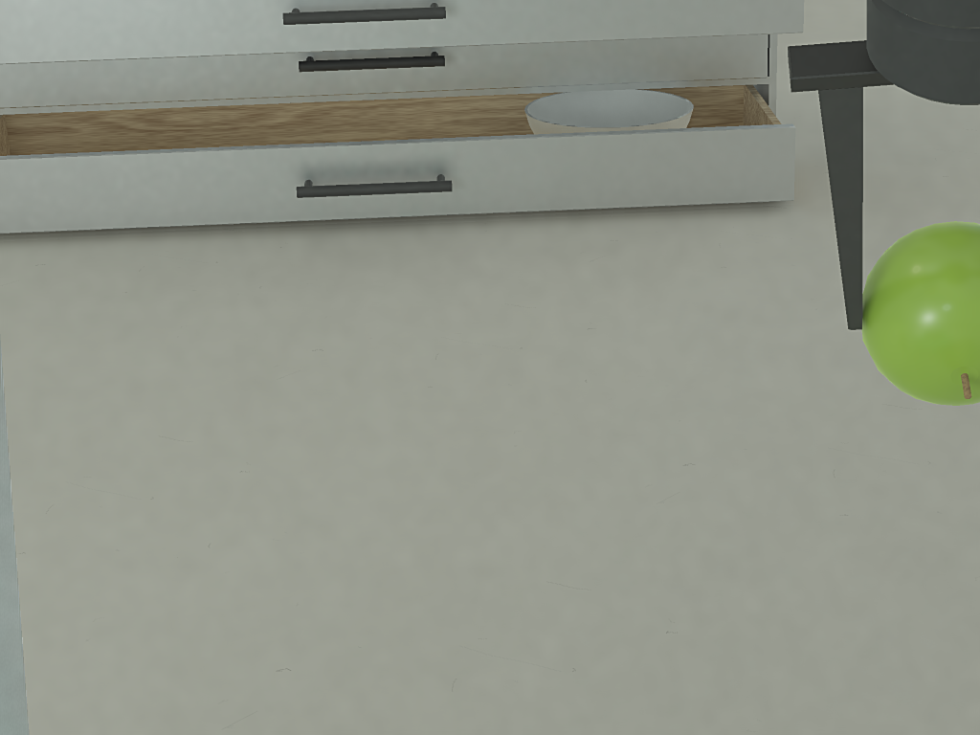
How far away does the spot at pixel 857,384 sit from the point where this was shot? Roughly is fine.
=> about 1.6 meters
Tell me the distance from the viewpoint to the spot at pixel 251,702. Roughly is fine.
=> about 1.2 meters
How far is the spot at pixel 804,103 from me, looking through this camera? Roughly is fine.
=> about 2.4 meters
